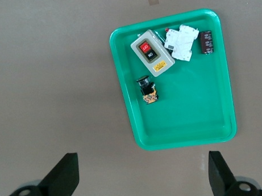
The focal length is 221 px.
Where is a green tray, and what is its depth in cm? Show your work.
Location: (213, 121)
Edges: (162, 17), (185, 146)
Span in the image = √((185 − 162)² + (146 − 17)²) = 131 px
Actual span ≈ 33.1 cm
Distance = focal length × actual span / span in the image = 221 × 33.1 / 131 = 55.8 cm
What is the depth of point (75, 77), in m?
0.598
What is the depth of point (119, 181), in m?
0.665
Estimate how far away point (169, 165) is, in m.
0.625
